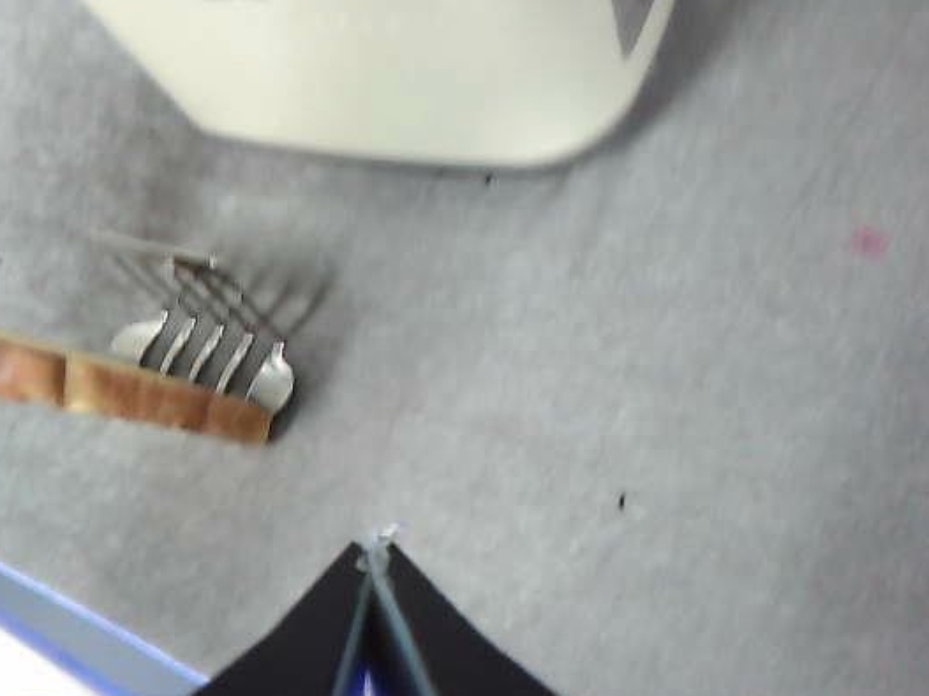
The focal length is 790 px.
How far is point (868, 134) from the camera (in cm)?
31.2
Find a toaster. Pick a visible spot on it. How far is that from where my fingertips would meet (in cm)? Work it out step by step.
Where the fingertips would meet: at (385, 557), depth ~ 13.4 cm
Toaster: at (390, 64), depth ~ 30.2 cm
Forward = object depth - fingertip depth = 30.2 - 13.4 = 16.8 cm
Right of the fingertips ~ 0.2 cm
Down from the fingertips ~ -15.5 cm
Straight-line distance = sqrt(forward**2 + right**2 + down**2) = sqrt(16.8**2 + 0.2**2 + (-15.5)**2) = 22.9 cm
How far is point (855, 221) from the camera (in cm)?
30.3
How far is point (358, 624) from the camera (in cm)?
10.1
